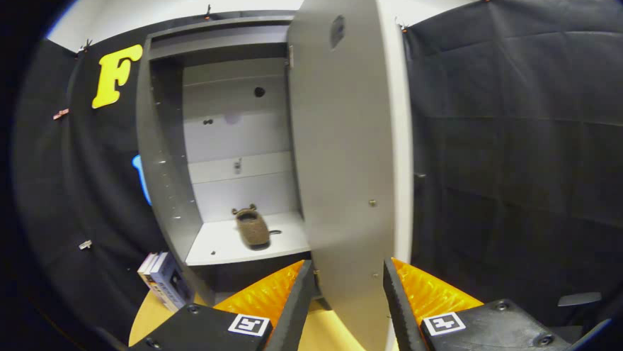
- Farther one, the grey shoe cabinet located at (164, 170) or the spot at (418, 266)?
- The spot at (418, 266)
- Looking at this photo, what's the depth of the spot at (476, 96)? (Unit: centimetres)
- 70.3 centimetres
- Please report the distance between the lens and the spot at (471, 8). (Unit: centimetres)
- 54.3 centimetres
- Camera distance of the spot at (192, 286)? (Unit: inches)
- 18.4 inches
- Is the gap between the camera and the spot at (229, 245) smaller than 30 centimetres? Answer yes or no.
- No
